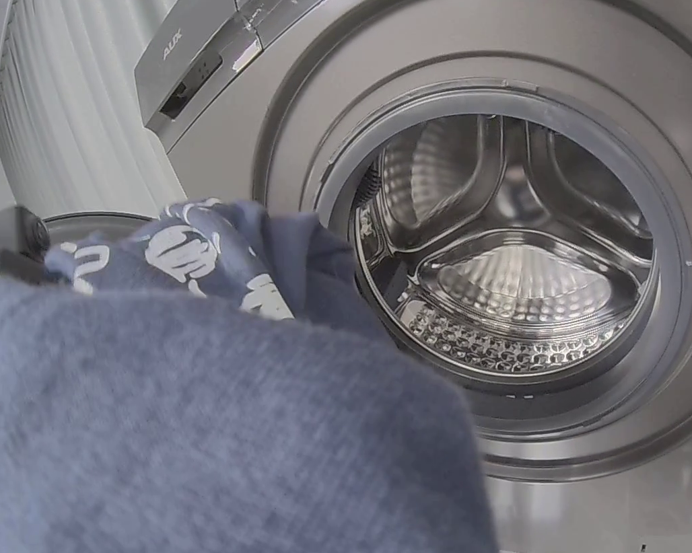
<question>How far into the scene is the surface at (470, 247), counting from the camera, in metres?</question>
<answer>0.565 m</answer>
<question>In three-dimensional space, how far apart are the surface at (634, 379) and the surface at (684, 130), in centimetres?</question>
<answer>18.7 cm</answer>
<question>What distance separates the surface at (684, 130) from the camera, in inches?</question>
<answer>5.4 in</answer>
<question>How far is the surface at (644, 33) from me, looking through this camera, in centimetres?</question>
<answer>12.5 cm</answer>
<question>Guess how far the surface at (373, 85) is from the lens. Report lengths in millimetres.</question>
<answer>236 mm</answer>
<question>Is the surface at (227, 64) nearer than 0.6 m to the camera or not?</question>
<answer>yes</answer>
